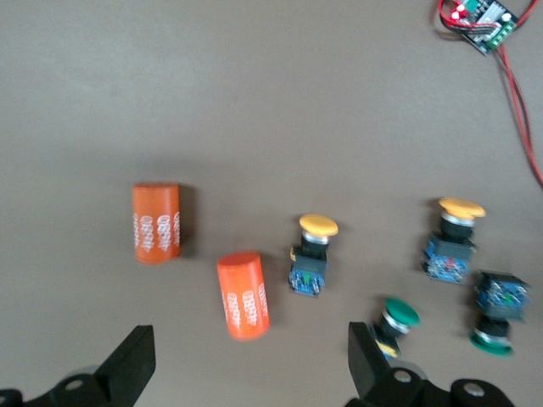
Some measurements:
(1) What would a ruler say the yellow-capped button near <317, 225> is, lengthwise? I need it in millimeters. Digits only.
Solution: 38
(2) Which has more distance from the camera: the small circuit board or the green-capped button near <400, 311>?
Solution: green-capped button
(3) How far off is the yellow-capped button near <317, 225> from the orange cylinder near <157, 233>? I need it in millimeters. Digits only.
Solution: 162
